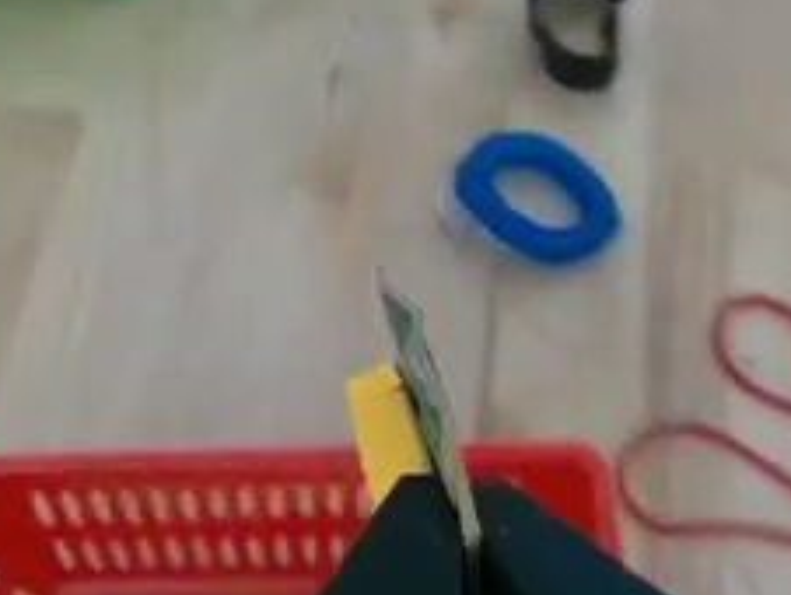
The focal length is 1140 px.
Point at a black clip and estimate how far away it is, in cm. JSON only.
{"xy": [575, 19], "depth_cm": 39.8}
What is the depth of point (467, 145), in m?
0.374
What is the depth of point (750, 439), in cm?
32.1
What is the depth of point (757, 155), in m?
0.371
